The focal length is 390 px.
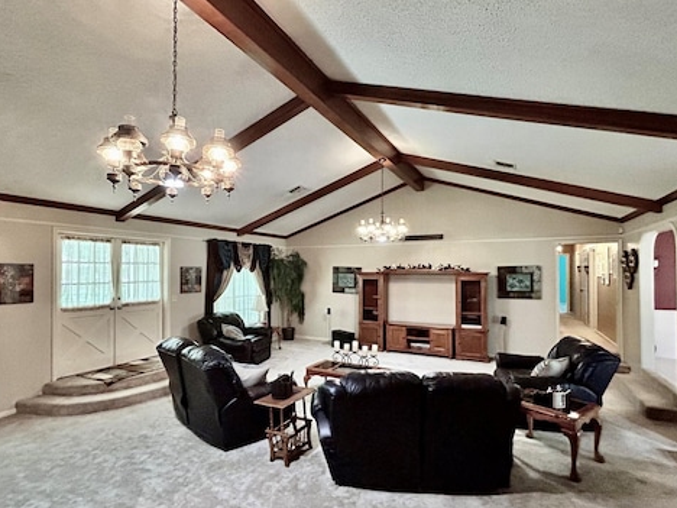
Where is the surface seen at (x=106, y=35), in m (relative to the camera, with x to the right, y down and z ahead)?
(-1.72, -1.61, 2.81)

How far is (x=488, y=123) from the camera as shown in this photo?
396 cm

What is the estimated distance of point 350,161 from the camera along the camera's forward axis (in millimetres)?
6534

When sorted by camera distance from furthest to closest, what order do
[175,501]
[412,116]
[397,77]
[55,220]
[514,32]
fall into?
1. [55,220]
2. [412,116]
3. [397,77]
4. [175,501]
5. [514,32]

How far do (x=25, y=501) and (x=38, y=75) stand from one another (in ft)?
11.0

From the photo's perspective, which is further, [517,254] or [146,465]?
[517,254]

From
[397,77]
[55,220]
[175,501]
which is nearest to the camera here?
[175,501]

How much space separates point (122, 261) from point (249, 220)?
281 centimetres

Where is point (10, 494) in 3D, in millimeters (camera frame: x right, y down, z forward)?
(-2648, 1938, 2897)

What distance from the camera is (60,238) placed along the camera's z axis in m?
5.36

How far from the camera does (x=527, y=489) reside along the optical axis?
123 inches

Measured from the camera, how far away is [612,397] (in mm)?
5543

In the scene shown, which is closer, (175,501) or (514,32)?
(514,32)

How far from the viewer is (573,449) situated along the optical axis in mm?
3248

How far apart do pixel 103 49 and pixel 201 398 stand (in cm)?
325

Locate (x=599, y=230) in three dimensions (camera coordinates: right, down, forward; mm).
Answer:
(4744, -407, 7376)

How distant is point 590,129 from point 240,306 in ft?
24.2

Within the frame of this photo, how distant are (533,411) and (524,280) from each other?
475cm

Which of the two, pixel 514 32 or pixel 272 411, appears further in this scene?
pixel 272 411

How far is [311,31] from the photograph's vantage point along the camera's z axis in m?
2.94

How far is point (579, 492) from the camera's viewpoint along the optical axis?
309cm

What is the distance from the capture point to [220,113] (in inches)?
165

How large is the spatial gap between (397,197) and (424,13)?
6.84 m
